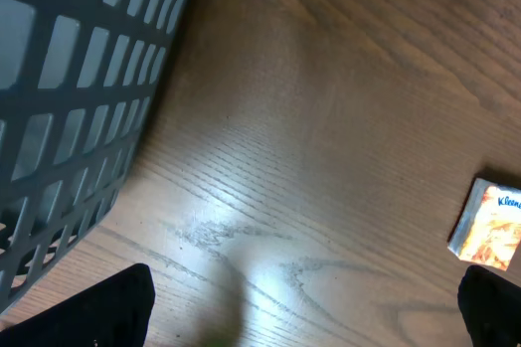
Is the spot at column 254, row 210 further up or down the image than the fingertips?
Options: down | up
up

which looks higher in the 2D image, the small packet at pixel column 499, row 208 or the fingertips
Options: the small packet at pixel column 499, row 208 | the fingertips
the small packet at pixel column 499, row 208

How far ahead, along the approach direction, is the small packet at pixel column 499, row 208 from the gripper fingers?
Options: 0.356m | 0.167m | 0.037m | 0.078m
0.167m

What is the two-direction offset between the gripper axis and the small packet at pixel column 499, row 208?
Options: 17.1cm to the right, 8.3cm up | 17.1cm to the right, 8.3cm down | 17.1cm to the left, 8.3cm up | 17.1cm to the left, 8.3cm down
17.1cm to the right, 8.3cm down

